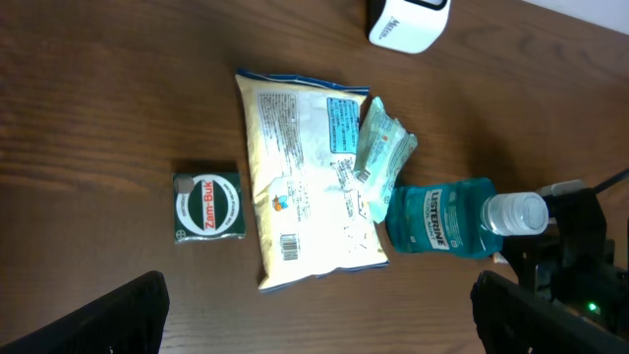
1. The green Zam-Buk box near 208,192 is how far from the camera?
a: 5in
b: 12in
b
2. Which is more near to the fingers, the teal wipes packet near 387,144 or the blue Listerine bottle?
a: the teal wipes packet
b: the blue Listerine bottle
b
3. Tell me whether the green Zam-Buk box sits left of the fingers.
a: Yes
b: No
a
4. In this wrist-cam shot, is the white snack bag near 302,109 on the left or the right side of the fingers?
a: right
b: left
b
5. Tell me the along-axis distance from the gripper's tips to the white snack bag near 302,109.
a: 4in
b: 6in
c: 9in
d: 3in
c
